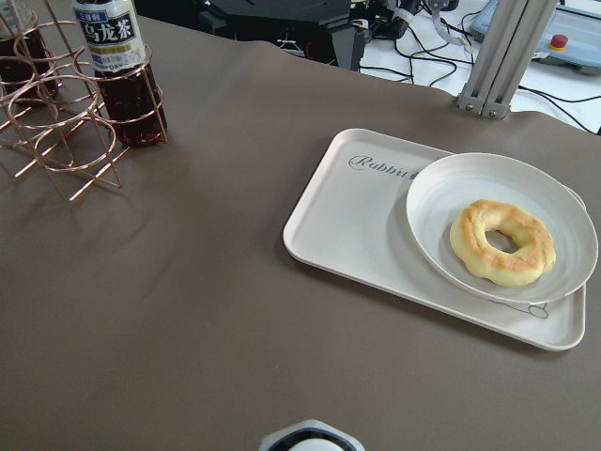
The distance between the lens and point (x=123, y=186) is 20.4in.
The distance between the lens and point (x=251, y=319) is 16.4in.
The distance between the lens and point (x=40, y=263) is 17.8in.
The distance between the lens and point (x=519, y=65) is 21.3in.
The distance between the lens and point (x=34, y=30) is 21.3in.
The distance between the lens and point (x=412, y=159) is 21.8in.
